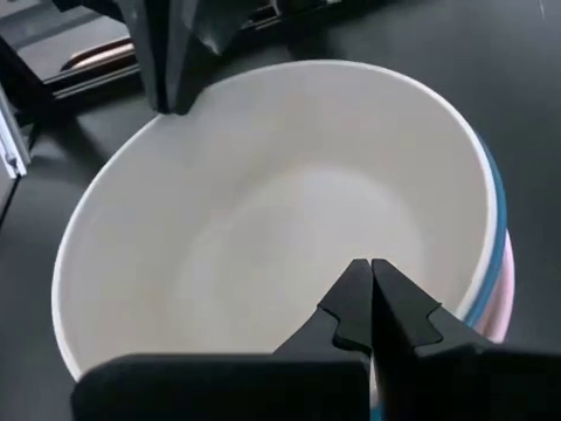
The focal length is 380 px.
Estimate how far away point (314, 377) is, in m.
0.03
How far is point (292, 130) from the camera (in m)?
0.21
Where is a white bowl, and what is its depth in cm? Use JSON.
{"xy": [318, 168], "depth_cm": 21.7}
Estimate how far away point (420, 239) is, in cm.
18.1
